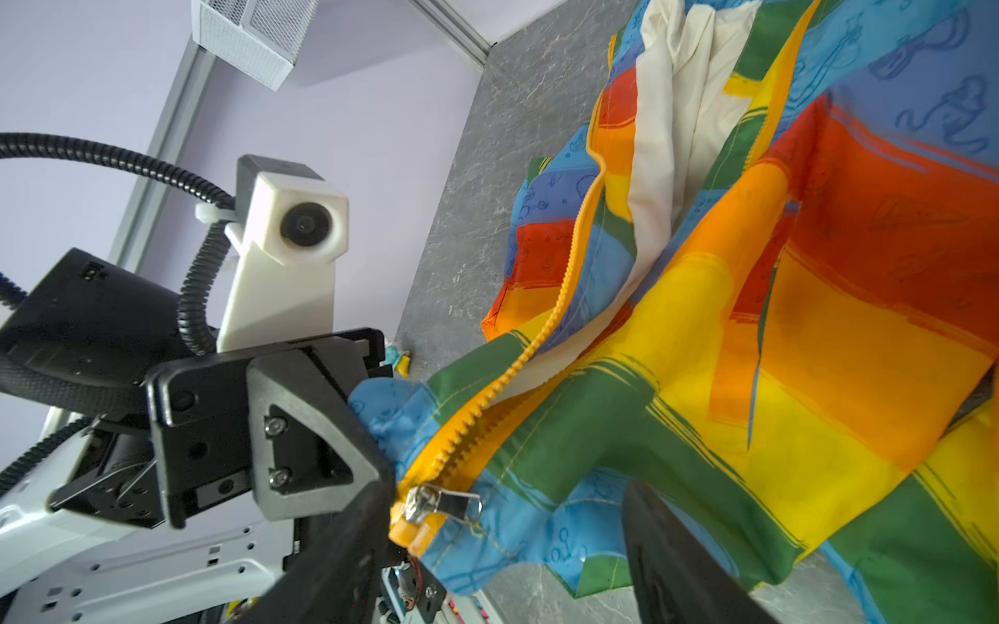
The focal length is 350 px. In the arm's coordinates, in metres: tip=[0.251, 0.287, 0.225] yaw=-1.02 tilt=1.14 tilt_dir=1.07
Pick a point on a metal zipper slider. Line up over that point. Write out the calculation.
Metal zipper slider: pixel (440, 505)
Where the gripper would land: (556, 497)
Gap right in the picture ≈ -0.025 m
Gap up in the picture ≈ -0.001 m
Picture right, in the arm's axes = (cos(yaw), sin(yaw)) = (cos(-1.02), sin(-1.02)) = (0.523, -0.852)
Picture up, in the arm's axes = (-sin(yaw), cos(yaw)) = (0.852, 0.523)
Move = gap right · picture right + gap up · picture up = -0.025 · (0.523, -0.852) + (-0.001) · (0.852, 0.523) = (-0.014, 0.021) m
Target = tip + move = (0.251, 0.287) + (-0.014, 0.021) = (0.237, 0.308) m
Length of the move = √((-0.014)² + 0.021²) = 0.025 m
Already lined up (within 0.02 m)? 0.025 ≥ 0.02, so no
